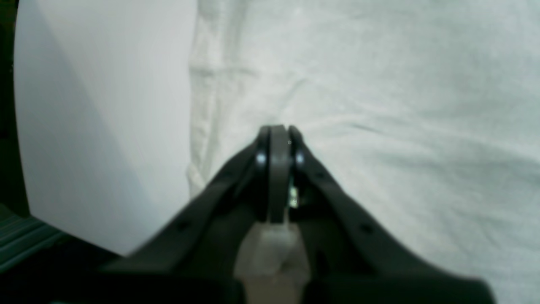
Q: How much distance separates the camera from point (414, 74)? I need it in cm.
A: Looks like 9.5 cm.
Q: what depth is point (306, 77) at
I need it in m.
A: I'd say 0.108 m.
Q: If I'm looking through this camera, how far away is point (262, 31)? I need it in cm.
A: Estimated at 10.9 cm.
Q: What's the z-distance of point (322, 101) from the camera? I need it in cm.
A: Its depth is about 10.9 cm.
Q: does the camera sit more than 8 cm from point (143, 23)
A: Yes.
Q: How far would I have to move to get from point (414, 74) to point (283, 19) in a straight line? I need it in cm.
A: My estimate is 6.2 cm.
